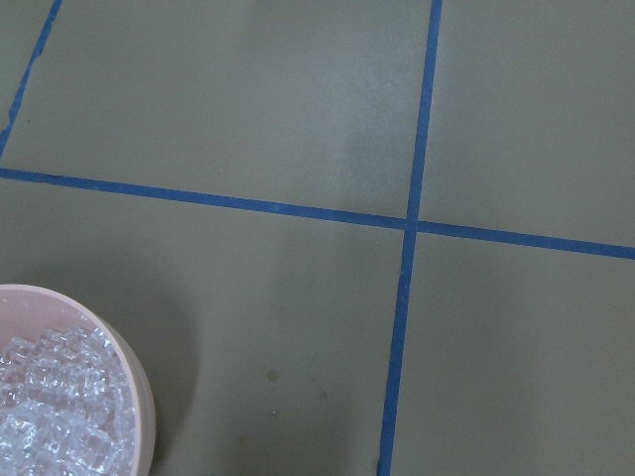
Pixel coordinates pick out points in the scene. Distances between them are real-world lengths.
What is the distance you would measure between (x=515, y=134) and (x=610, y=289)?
0.509 feet

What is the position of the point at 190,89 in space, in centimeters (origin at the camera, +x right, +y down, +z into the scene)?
(-12.6, -14.6, 45.4)

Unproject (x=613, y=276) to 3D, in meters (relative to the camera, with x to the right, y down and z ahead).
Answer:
(0.243, 0.033, 0.377)

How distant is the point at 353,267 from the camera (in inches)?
15.46

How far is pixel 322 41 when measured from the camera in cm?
46.1

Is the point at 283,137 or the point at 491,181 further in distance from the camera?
the point at 283,137

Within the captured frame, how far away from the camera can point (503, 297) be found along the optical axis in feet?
1.240

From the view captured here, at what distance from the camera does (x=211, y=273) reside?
0.399 meters

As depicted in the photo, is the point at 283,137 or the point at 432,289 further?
the point at 283,137

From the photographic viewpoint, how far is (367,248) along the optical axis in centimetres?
39.7

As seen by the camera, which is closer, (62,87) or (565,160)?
(565,160)

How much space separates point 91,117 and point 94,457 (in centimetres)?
31.0

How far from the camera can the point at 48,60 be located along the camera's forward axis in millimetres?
476

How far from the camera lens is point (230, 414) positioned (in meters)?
0.365

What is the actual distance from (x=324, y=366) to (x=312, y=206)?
0.454 feet

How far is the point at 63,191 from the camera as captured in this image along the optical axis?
0.432 meters

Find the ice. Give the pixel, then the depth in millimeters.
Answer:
[49,416], 332 millimeters

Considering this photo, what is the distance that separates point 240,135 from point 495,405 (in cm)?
32.0
